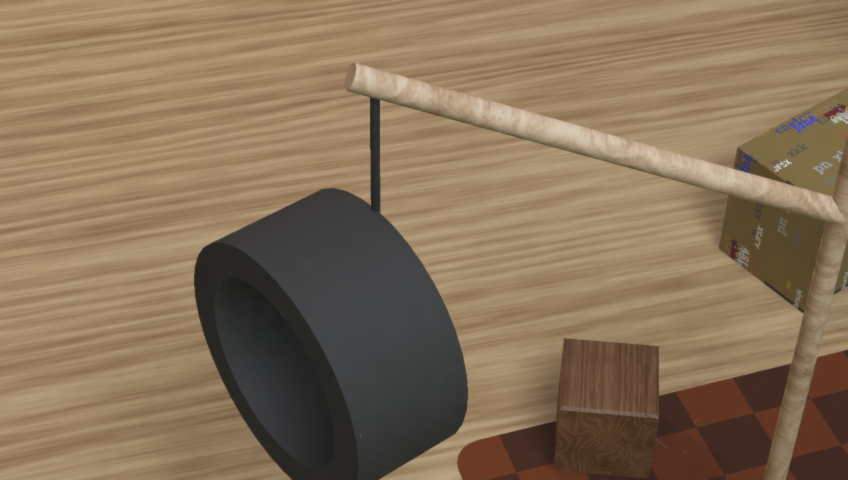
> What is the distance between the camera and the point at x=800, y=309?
Roughly 92.1 centimeters
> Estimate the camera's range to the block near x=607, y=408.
Roughly 80.1 centimeters
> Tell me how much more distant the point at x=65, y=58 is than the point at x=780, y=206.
Roughly 49.1 centimeters
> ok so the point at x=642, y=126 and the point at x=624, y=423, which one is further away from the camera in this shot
The point at x=642, y=126
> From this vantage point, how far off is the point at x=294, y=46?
Roughly 110.0 centimeters
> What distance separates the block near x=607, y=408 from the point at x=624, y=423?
Roughly 1.2 centimeters
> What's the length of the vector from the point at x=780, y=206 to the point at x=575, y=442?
Roughly 25.5 centimeters
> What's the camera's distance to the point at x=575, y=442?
Roughly 81.7 centimeters
